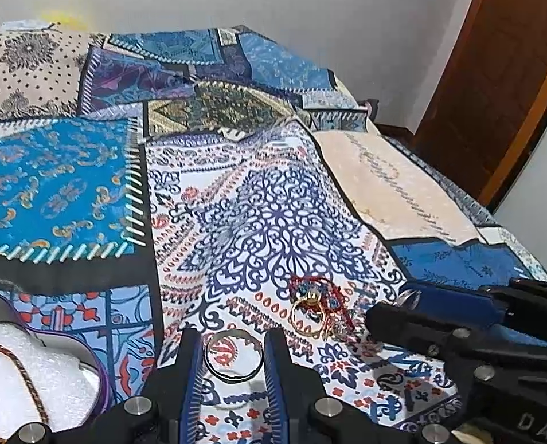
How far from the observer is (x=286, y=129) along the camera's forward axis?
33.8cm

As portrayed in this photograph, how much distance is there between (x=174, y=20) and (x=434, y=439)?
5.075ft

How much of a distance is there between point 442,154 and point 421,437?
223.4 centimetres

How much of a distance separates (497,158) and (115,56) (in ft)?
5.930

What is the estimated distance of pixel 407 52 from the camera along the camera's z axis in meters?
1.828

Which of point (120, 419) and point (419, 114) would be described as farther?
point (419, 114)

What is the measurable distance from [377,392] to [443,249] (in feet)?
0.502

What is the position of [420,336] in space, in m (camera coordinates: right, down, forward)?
(0.061, 0.045, 0.130)

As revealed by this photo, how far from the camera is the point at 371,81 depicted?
1896mm

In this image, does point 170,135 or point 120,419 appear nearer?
point 120,419

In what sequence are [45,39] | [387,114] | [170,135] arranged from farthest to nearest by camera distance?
[387,114] > [45,39] > [170,135]

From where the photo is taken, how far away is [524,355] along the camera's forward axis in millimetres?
93

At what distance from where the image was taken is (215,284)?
18.3 centimetres

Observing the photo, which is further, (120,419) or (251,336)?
(251,336)

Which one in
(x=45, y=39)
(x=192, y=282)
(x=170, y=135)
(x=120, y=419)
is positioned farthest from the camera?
(x=45, y=39)

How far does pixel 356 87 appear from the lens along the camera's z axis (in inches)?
74.55

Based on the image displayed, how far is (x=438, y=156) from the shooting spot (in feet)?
6.664

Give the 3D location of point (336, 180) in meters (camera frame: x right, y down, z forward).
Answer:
(0.055, -0.037, 0.306)

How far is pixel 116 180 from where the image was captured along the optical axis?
10.43 inches

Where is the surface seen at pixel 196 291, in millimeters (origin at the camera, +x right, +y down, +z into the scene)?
(-41, 37, 185)

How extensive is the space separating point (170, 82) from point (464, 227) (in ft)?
1.823

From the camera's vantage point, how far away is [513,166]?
1058mm

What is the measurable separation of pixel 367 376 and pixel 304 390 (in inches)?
3.21
